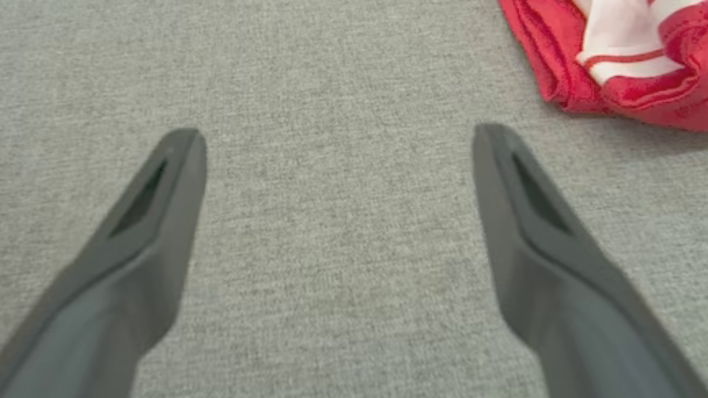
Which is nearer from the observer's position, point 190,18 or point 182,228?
point 182,228

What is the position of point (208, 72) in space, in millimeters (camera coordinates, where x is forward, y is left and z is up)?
(242, 54, 46)

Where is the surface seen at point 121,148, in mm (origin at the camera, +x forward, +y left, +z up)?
(217, 77, 16)

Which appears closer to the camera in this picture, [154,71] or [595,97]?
[595,97]

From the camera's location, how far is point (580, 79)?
0.716 feet

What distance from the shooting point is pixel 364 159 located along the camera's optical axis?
0.213m

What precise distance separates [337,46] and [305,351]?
0.398 ft

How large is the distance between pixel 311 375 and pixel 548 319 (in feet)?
0.328

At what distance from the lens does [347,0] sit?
271 millimetres

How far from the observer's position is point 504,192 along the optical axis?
0.092m

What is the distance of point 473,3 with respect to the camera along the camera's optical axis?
0.877 feet

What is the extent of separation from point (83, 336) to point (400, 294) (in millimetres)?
119

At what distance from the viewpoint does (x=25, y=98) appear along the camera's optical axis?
234 mm

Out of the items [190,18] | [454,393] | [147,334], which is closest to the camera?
[147,334]

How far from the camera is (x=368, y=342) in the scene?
17.6 cm

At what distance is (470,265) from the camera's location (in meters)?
0.189

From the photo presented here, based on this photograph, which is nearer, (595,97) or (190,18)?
(595,97)

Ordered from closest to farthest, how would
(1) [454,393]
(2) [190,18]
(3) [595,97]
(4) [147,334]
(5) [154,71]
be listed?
(4) [147,334] → (1) [454,393] → (3) [595,97] → (5) [154,71] → (2) [190,18]

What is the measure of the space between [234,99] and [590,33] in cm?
12.3

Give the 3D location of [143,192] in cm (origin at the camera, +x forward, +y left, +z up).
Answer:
(9.3, 3.0, 0.1)

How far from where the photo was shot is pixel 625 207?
0.201 metres

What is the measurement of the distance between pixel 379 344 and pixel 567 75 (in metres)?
0.108
